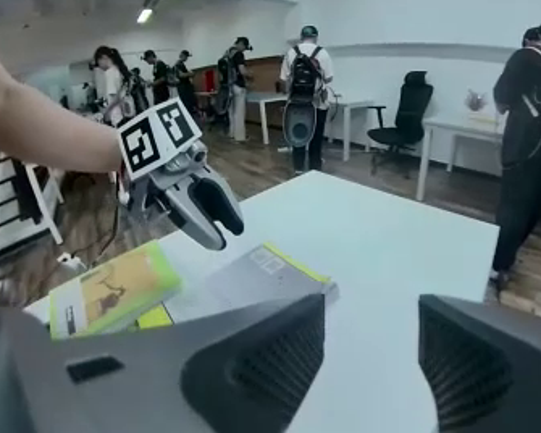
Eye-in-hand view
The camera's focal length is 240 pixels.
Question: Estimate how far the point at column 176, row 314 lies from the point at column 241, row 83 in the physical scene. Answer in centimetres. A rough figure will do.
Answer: About 406 cm.

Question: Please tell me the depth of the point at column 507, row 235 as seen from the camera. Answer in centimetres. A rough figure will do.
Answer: About 92 cm.

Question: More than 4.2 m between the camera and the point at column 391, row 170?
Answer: No.

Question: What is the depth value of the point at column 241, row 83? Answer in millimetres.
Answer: About 3760 mm.

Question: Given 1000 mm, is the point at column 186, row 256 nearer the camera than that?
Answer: Yes.

